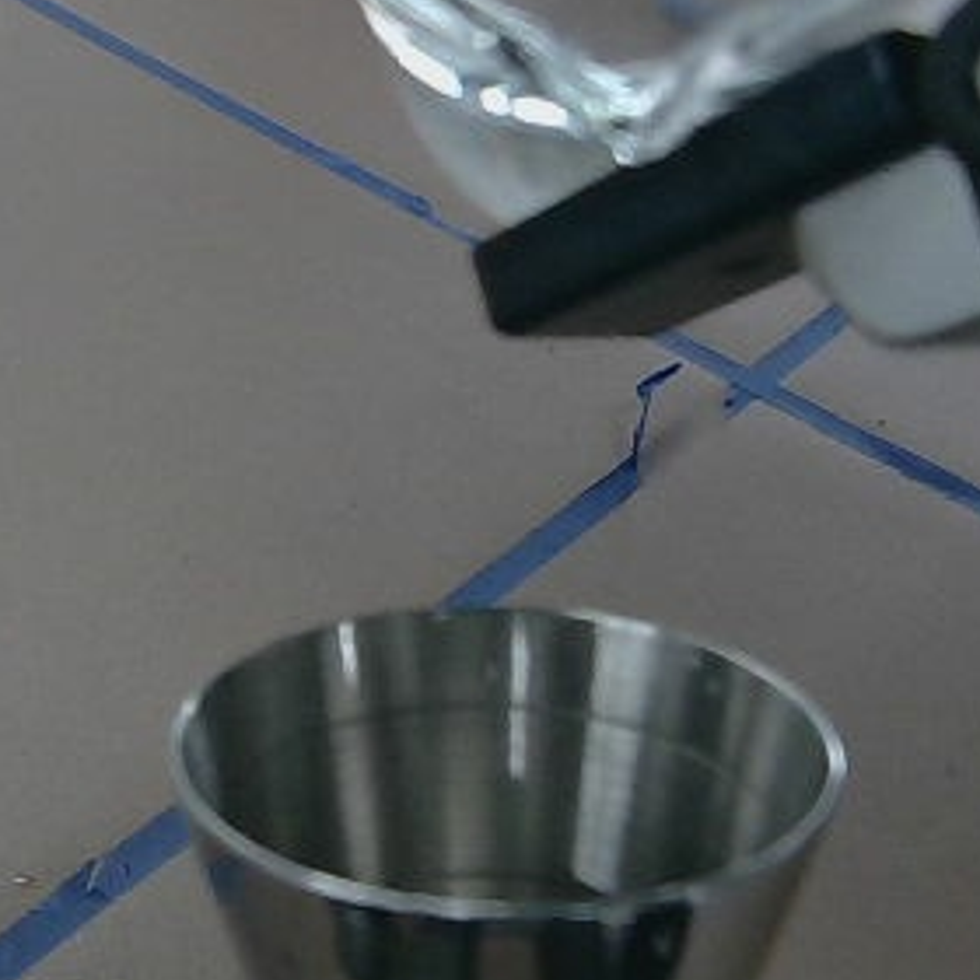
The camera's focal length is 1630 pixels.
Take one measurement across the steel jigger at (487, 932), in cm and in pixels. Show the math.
Actual size ≈ 4.1 cm
Opposite edges: (229, 932), (778, 932)
Apparent size = 778 - 229 = 549 px
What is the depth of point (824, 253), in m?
0.11
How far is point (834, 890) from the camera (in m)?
0.35
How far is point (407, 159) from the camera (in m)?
0.59
